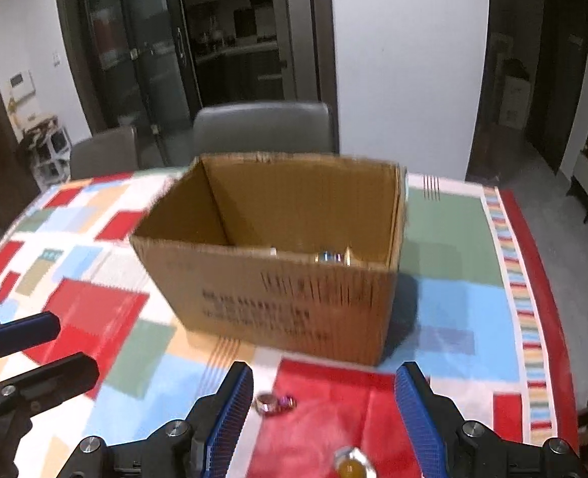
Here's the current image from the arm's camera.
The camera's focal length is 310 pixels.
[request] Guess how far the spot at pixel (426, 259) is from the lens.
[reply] 39.3 cm from the camera.
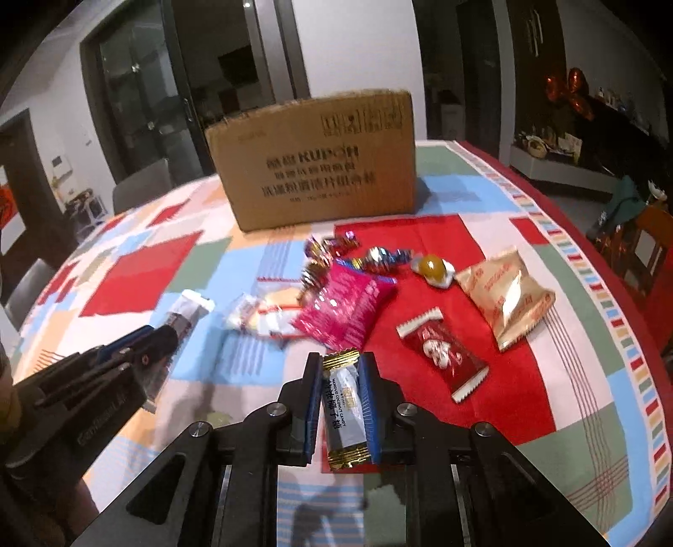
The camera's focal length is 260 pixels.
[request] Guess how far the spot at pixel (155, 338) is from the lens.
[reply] 12.6 cm from the camera.
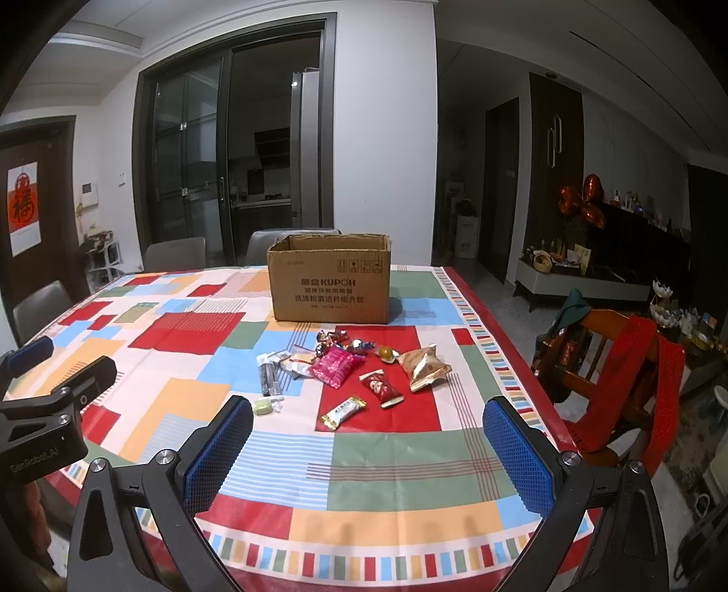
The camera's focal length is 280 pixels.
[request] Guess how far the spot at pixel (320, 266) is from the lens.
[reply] 50.2 cm from the camera.
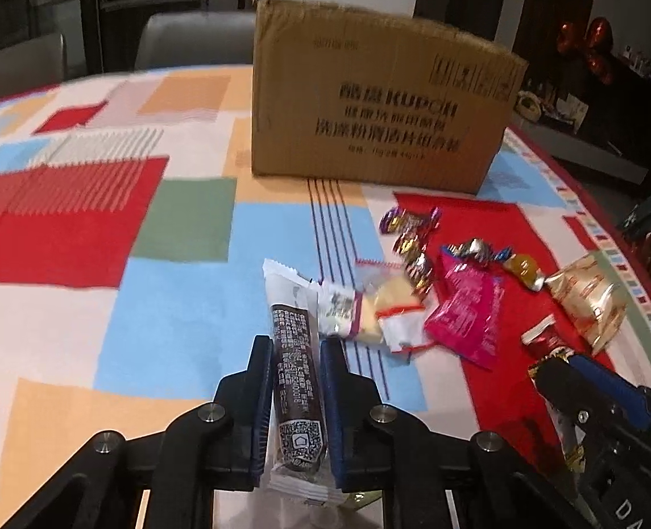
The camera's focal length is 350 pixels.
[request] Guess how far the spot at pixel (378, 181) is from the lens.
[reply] 31.8 cm from the camera.
